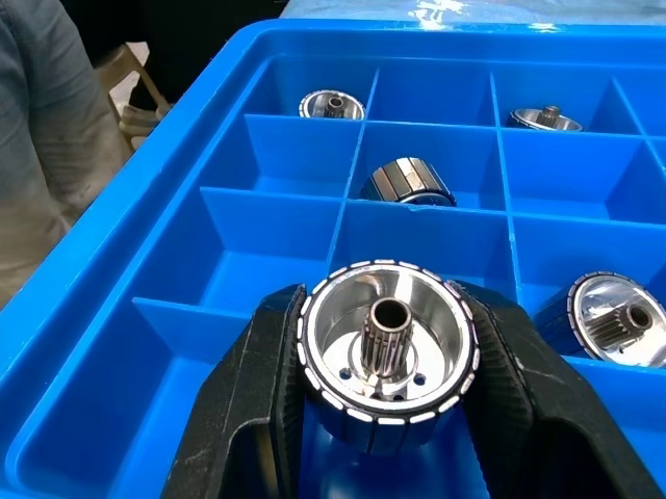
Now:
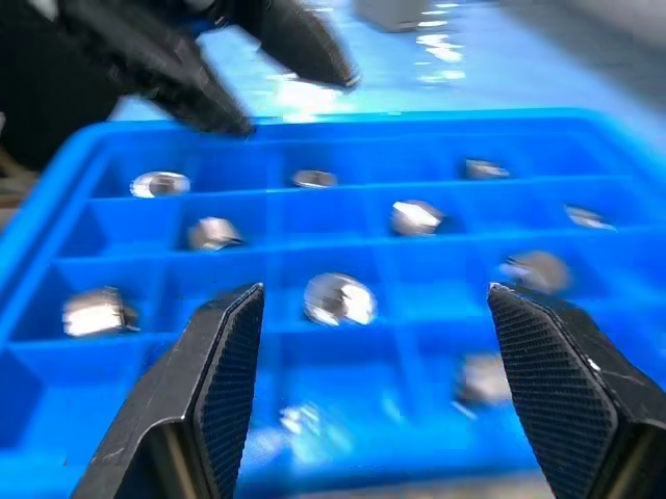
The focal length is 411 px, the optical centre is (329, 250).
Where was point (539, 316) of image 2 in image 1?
on the gripper
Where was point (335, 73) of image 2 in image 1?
out of view
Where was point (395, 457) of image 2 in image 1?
out of view
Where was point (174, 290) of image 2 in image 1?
[345, 253]
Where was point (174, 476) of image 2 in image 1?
on the gripper
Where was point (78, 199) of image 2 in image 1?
[233, 112]
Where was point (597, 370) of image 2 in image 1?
on the gripper
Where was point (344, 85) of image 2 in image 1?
out of view
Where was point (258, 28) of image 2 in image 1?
out of view
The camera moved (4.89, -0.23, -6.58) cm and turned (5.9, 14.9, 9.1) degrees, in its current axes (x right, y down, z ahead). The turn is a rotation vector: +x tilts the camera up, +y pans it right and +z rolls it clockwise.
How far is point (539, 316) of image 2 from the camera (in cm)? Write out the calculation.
In image 1: it moves with the camera, so can't triangulate
Depth ≈ 8.0 cm
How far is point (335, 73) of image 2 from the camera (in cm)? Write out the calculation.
In image 1: out of view, so can't triangulate
Depth ≈ 16.3 cm
